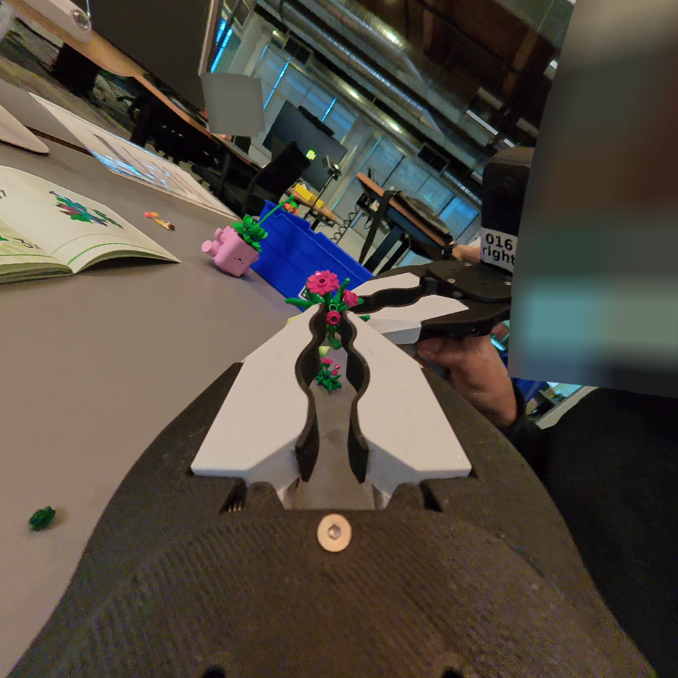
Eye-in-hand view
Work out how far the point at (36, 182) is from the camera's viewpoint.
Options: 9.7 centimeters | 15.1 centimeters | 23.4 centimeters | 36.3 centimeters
23.4 centimeters
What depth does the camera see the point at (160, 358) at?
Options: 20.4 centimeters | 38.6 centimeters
20.4 centimeters
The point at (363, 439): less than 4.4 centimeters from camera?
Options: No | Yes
No
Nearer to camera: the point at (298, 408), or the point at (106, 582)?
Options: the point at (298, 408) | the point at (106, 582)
the point at (106, 582)
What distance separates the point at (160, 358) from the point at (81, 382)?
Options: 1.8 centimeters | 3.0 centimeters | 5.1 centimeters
5.1 centimeters
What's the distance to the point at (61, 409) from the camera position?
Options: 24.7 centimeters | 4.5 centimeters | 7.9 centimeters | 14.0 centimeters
14.0 centimeters
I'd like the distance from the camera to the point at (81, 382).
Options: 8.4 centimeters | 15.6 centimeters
15.6 centimeters
